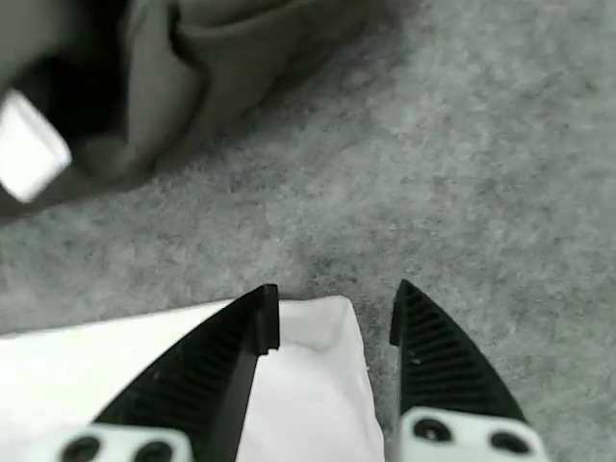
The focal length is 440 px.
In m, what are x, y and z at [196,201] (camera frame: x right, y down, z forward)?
(-0.032, -0.008, 0.139)

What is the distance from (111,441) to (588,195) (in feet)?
0.519

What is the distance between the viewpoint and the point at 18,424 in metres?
0.156

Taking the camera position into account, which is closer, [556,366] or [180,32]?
[180,32]

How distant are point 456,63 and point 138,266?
11.9cm

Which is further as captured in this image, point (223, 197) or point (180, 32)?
point (223, 197)

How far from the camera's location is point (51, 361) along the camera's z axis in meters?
0.150

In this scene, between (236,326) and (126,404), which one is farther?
(236,326)

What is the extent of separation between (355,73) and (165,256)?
83mm

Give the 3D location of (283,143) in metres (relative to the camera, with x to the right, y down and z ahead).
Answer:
(-0.004, -0.026, 0.136)

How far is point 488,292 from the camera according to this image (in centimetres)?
15.7

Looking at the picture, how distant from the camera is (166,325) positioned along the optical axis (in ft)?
0.492

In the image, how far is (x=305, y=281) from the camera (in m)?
0.150

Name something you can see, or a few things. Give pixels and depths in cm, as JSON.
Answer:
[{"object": "large white cloth shirt", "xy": [106, 371], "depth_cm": 15.3}]

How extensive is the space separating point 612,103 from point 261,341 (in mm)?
135

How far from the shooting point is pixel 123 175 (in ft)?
0.287

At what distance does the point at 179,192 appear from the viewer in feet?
0.453

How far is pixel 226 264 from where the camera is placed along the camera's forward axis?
0.146 meters
